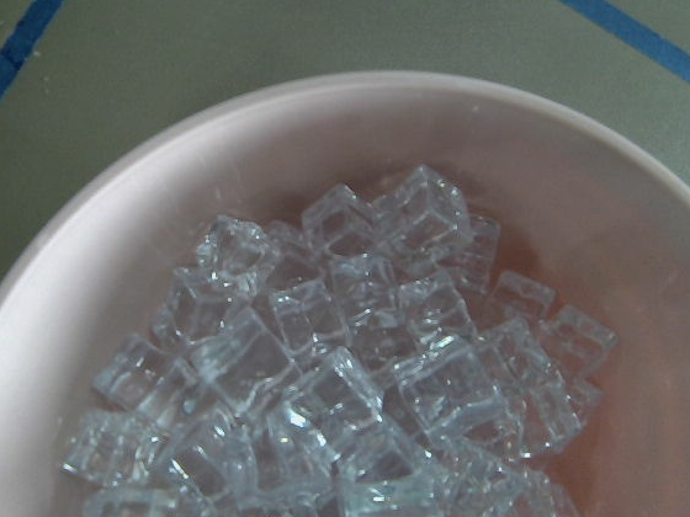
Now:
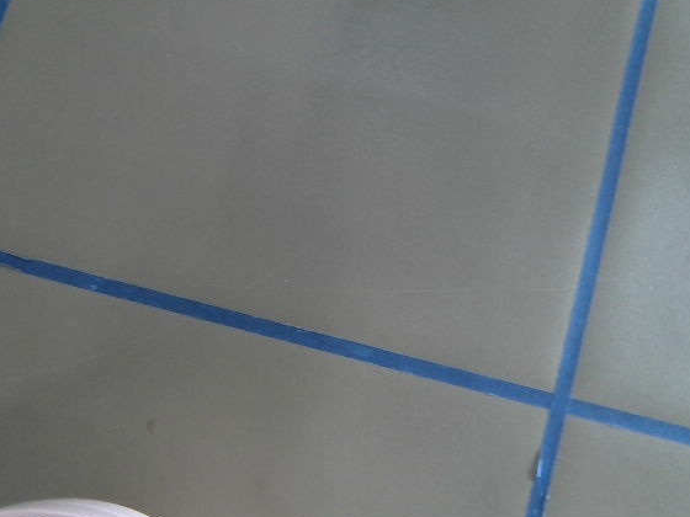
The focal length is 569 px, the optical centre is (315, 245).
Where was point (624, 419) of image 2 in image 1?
out of view
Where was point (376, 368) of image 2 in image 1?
out of view
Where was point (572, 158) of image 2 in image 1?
out of view
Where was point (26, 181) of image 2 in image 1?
out of view
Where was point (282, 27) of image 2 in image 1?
out of view
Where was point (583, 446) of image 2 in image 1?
out of view
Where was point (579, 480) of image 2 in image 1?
out of view
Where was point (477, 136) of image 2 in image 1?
out of view
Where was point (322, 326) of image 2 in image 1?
out of view
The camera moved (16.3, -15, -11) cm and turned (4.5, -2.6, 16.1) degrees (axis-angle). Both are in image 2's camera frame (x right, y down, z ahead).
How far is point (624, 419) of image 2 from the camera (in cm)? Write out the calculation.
Same point in image 1: out of view, so can't triangulate
Depth by eye ≈ 34.2 cm
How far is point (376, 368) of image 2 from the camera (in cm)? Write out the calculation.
Same point in image 1: out of view, so can't triangulate
Depth by eye ≈ 34.3 cm
